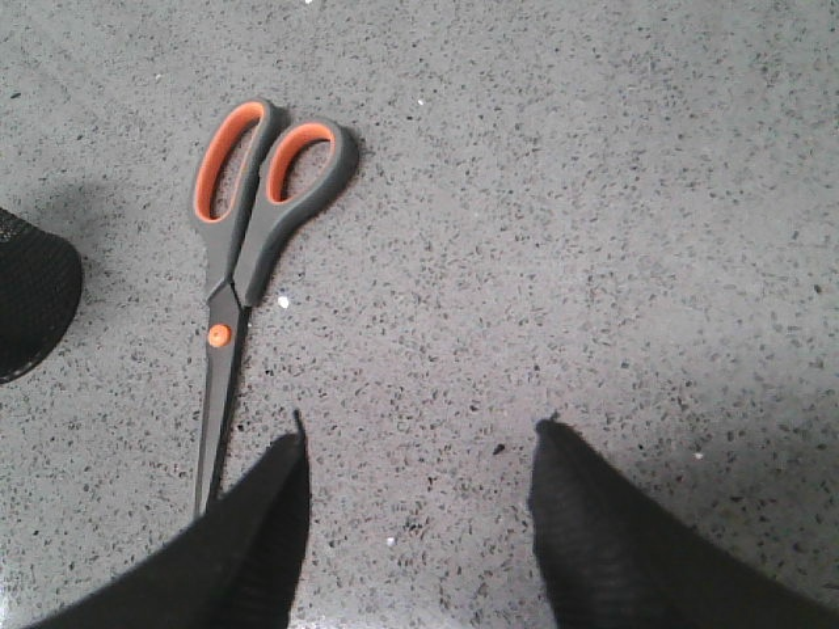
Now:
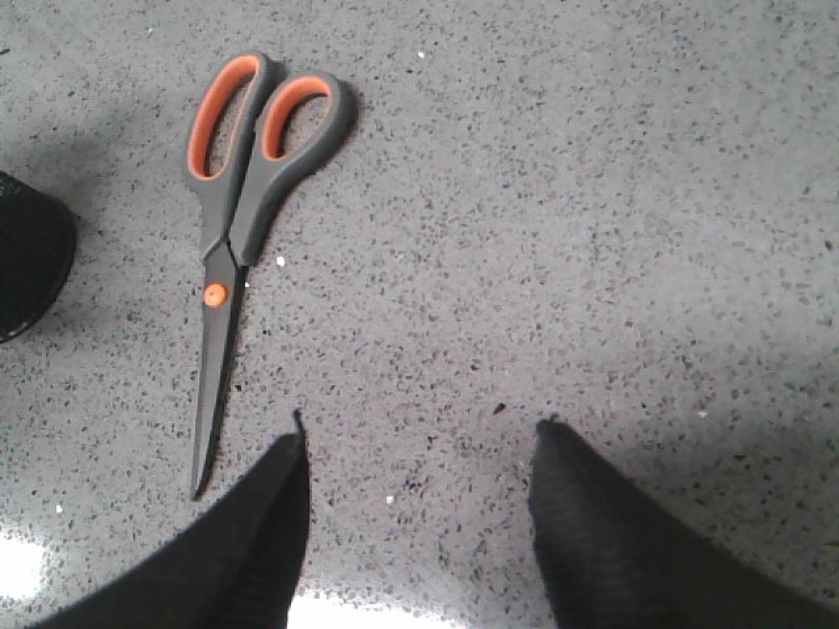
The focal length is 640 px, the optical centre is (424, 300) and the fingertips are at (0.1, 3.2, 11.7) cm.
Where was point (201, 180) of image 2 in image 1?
[206, 222]
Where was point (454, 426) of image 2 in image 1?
[454, 467]
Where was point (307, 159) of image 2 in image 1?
[310, 202]
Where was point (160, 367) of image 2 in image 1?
[163, 407]
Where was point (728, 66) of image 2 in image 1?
[717, 114]
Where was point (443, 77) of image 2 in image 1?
[442, 124]
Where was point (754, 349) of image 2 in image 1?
[748, 391]
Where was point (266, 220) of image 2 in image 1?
[269, 262]
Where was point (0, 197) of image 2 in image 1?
[10, 239]
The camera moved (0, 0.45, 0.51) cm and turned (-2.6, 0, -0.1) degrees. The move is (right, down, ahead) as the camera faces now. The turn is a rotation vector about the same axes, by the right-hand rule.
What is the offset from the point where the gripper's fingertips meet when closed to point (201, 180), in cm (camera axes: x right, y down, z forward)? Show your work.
Same point in image 1: (206, 222)
Lens distortion: small
With the camera's turn undone = (206, 222) rotated by (2.6, 0, 0.1) degrees = (205, 192)
Disparity in y = 192 − 180 = 12 px
Pixels from centre = 192 − 300 = -108 px
Depth = (focal length × move down − pixels from centre × move ahead) ÷ disparity = (640 × 0.45 − (-108) × 0.51) ÷ 12 = (288 − (-55.08)) ÷ 12 = 343.08 ÷ 12 = 28.6 cm
Right of the camera = (x − centre x) × depth ÷ focal length = (201 − 424) × 28.6 ÷ 640 = -10.0 cm
Down from the camera = (y − centre y) × depth ÷ focal length = (180 − 300) × 28.6 ÷ 640 = -5.4 cm
From the fingertips = (right, down, depth) − fingertips = (-10.0, -5.4, 28.6) − (0.1, 3.2, 11.7) = (-10.1, -8.6, 16.9) cm
Is that point where the fingertips would close? no
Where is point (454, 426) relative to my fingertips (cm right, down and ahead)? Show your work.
Same point in image 1: (454, 467)
Lens distortion: small
With the camera's turn undone = (454, 467) rotated by (2.6, 0, 0.1) degrees = (453, 436)
Disparity in y = 436 − 426 = 10 px
Pixels from centre = 436 − 300 = 136 px
Depth = (focal length × move down − pixels from centre × move ahead) ÷ disparity = (640 × 0.45 − 136 × 0.51) ÷ 10 = (288 − 69.36) ÷ 10 = 218.64 ÷ 10 = 21.9 cm
Right of the camera = (x − centre x) × depth ÷ focal length = (454 − 424) × 21.9 ÷ 640 = 1.0 cm
Down from the camera = (y − centre y) × depth ÷ focal length = (426 − 300) × 21.9 ÷ 640 = 4.3 cm
From the fingertips = (right, down, depth) − fingertips = (1.0, 4.3, 21.9) − (0.1, 3.2, 11.7) = (0.9, 1.1, 10.2) cm
Is that point where the fingertips would close? no
